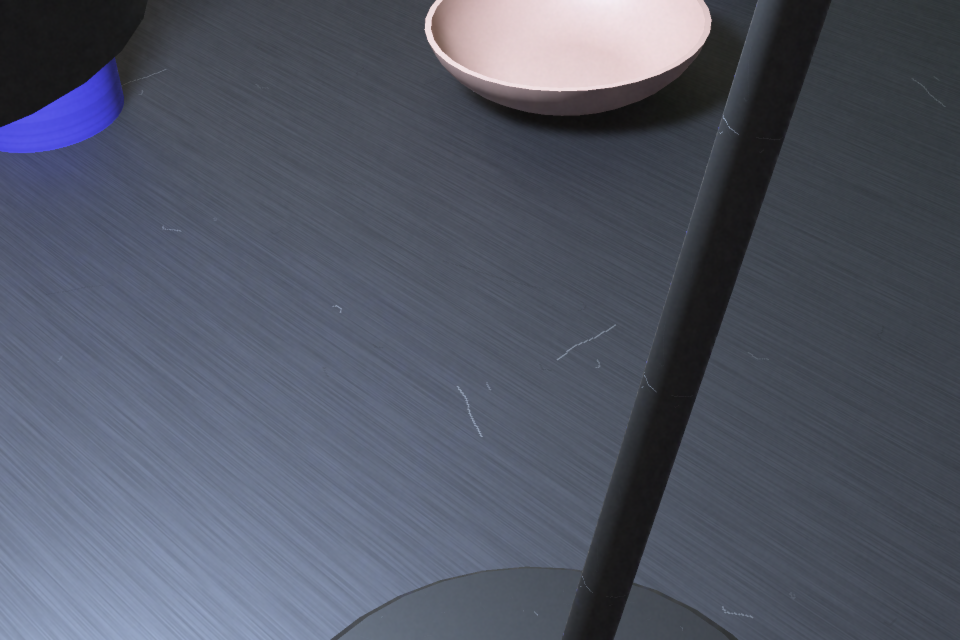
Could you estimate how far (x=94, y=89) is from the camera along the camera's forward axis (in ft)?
2.189

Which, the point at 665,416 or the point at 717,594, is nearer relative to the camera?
the point at 665,416

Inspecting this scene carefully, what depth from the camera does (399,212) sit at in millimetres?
616

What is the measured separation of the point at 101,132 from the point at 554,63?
0.222 meters

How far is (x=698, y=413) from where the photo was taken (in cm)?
51.0

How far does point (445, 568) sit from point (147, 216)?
246mm

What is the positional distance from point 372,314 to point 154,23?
0.289 metres

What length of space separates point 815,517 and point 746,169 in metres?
0.239

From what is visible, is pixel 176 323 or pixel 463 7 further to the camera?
pixel 463 7

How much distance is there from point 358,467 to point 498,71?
273mm

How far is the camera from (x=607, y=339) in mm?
544

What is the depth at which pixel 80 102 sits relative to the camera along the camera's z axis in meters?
0.663

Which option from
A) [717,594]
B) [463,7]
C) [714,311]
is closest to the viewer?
[714,311]

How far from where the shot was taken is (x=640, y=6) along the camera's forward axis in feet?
2.360

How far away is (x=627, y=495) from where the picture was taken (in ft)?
1.008

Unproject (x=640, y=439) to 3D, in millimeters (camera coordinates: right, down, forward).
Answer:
(34, 25, 298)

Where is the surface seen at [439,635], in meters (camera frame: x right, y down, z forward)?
(-0.012, 0.092, 0.415)

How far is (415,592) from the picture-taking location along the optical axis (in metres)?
0.428

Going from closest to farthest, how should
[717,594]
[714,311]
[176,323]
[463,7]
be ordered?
[714,311] < [717,594] < [176,323] < [463,7]

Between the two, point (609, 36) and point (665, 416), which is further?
point (609, 36)

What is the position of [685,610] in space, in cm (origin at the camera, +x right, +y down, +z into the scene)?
(6.0, 8.5, 41.8)

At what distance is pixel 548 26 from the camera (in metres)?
0.728
